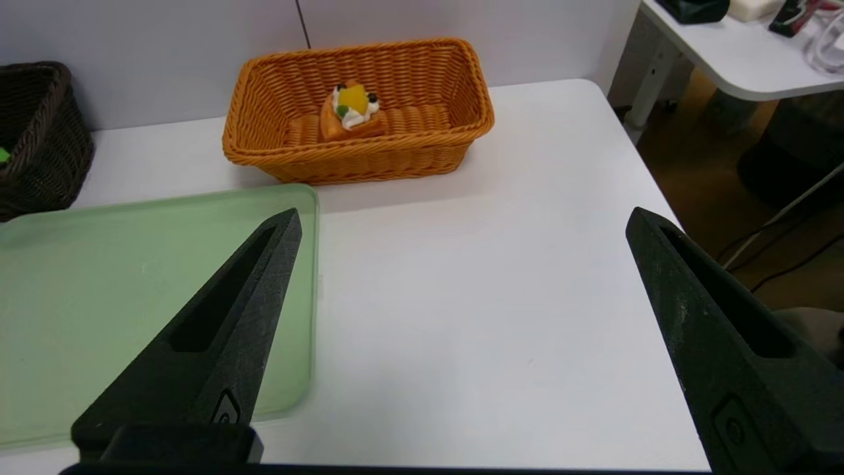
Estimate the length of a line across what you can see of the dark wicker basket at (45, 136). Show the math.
Physical span ≈ 18.3 cm
Edge pixels: (46, 62), (46, 210)
Span in the image = 210 - 62 = 148 px
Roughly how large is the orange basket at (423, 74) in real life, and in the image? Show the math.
Physical span ≈ 29.4 cm
Edge pixels: (225, 125), (490, 102)
Span in the image = √((490 - 225)² + (125 - 102)²) = 266 px
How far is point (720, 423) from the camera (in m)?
0.08
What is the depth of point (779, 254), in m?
1.33
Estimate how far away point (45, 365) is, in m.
0.41
